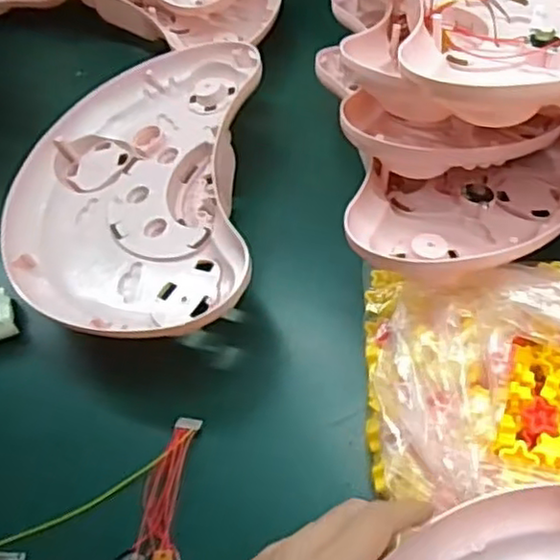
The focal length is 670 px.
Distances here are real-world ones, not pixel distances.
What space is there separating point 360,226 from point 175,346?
0.206m

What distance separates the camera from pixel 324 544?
35.8 centimetres

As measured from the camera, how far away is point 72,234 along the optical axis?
66.7cm

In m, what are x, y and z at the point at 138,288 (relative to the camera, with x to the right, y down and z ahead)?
(-0.112, 0.005, 0.589)

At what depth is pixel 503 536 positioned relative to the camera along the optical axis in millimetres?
392

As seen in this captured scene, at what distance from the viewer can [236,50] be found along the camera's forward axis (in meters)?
0.688

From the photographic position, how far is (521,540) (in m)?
0.391

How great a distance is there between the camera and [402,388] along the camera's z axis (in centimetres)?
45.1

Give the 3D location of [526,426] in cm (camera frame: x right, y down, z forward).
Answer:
(17.5, 10.3, 45.8)

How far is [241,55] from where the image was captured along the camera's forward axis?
27.02 inches

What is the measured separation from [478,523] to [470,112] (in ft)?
0.831

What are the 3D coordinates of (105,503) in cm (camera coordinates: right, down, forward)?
(-11.8, 15.7, 52.0)

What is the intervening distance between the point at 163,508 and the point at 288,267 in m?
0.261

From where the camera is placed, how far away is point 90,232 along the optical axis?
673 mm

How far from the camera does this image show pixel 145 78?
715 millimetres
